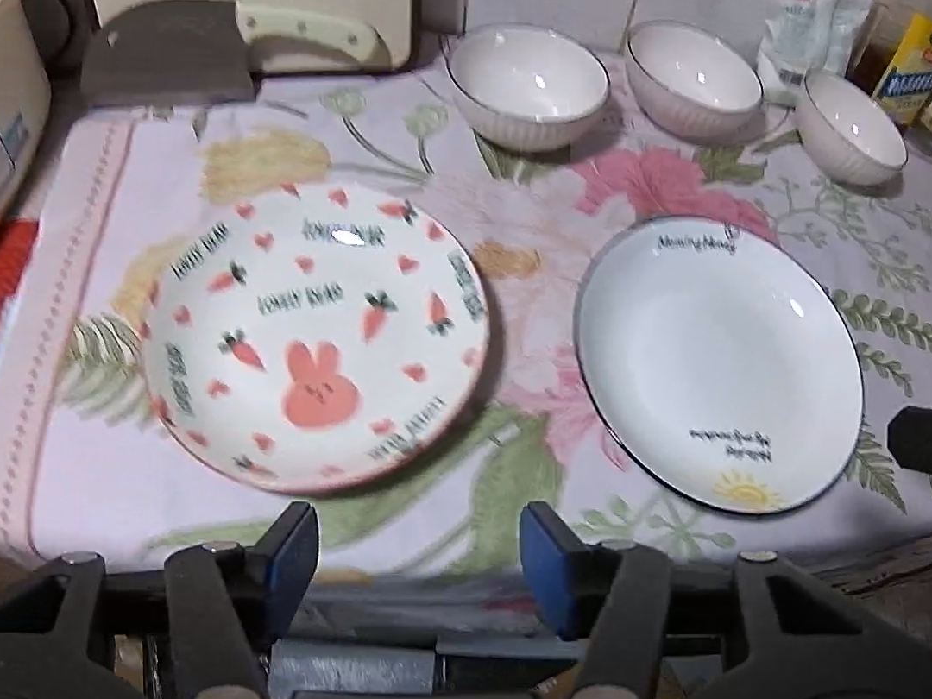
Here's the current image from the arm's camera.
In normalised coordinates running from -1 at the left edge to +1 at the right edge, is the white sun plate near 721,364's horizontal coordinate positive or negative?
positive
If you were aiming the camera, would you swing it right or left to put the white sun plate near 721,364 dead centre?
right
